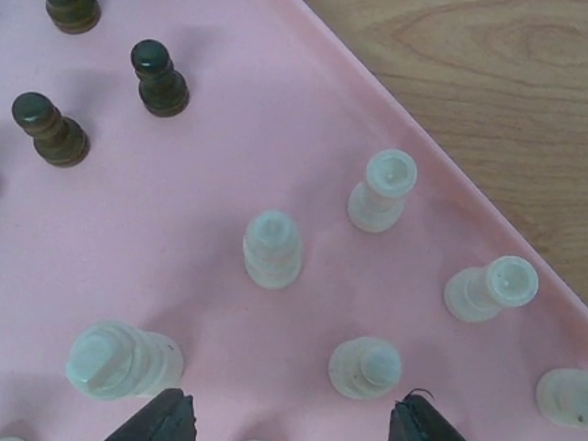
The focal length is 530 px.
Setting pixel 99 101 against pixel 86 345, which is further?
pixel 99 101

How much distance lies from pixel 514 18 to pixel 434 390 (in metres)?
0.136

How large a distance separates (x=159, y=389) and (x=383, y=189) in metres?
0.083

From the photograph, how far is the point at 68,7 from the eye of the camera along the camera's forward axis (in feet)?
0.577

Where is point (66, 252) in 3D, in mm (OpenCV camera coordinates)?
(-70, 10, 163)

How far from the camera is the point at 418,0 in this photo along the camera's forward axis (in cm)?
19.5

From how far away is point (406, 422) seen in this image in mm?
84

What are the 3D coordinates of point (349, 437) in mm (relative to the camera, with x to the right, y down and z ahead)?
(16, 62, 149)

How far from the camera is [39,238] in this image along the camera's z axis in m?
0.164

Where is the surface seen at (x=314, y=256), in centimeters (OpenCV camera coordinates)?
(0.6, 1.1, 16.4)

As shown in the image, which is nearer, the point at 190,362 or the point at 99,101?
the point at 190,362

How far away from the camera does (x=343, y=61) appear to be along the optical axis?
173 mm

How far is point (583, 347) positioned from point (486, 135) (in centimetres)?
7.4

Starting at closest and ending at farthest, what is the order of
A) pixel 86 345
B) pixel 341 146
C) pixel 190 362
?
pixel 86 345 < pixel 190 362 < pixel 341 146

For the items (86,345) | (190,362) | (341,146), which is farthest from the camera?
(341,146)

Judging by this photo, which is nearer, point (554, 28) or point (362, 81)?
point (362, 81)

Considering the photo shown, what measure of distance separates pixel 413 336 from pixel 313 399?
0.116 feet

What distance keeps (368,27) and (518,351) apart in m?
0.121

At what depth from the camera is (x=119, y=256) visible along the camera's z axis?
0.163 metres

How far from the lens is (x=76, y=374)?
10.2 centimetres

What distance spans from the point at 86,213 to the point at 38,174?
0.84 inches

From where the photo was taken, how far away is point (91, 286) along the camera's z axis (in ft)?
0.525

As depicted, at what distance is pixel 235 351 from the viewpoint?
156 mm
